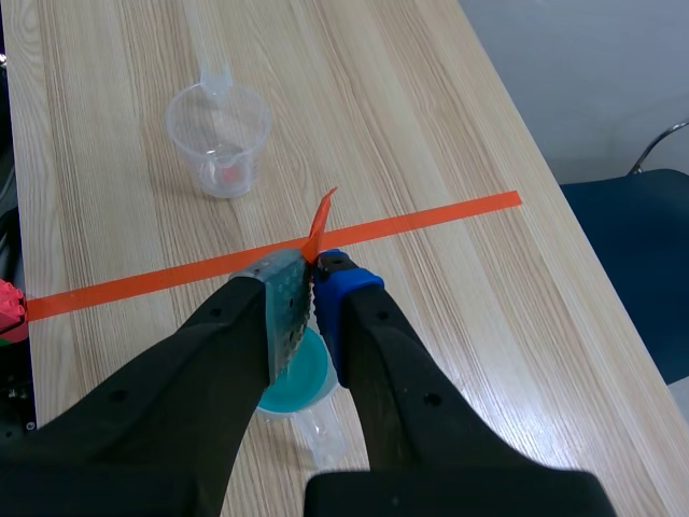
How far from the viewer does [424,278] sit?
458mm

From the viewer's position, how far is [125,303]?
39.6cm

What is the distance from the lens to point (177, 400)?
2.69 inches

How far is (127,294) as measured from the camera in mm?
398

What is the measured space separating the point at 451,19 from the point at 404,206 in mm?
326

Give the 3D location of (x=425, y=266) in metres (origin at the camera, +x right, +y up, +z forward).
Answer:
(0.082, -0.012, 0.464)

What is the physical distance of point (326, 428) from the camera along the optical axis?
0.39 m

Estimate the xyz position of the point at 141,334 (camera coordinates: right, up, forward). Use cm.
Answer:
(-19.5, -7.3, 38.8)

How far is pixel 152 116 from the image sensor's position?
47.1cm

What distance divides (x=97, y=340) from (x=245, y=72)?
34.7 cm

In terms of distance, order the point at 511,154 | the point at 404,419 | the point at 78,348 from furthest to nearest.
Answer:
the point at 511,154
the point at 78,348
the point at 404,419

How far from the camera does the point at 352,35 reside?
0.57 metres

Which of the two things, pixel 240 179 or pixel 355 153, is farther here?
pixel 355 153

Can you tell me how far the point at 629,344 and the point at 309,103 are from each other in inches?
18.42

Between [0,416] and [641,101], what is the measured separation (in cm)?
127.3

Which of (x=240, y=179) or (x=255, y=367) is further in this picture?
(x=240, y=179)

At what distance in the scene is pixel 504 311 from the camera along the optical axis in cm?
46.1

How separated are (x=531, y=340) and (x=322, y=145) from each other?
32.1 centimetres

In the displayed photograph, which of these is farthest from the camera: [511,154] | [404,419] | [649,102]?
[649,102]

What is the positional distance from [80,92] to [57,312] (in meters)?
0.25

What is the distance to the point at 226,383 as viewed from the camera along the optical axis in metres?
0.09

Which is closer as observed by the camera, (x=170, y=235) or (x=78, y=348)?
(x=78, y=348)

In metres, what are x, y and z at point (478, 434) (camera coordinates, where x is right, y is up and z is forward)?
(0.018, -0.026, 0.060)
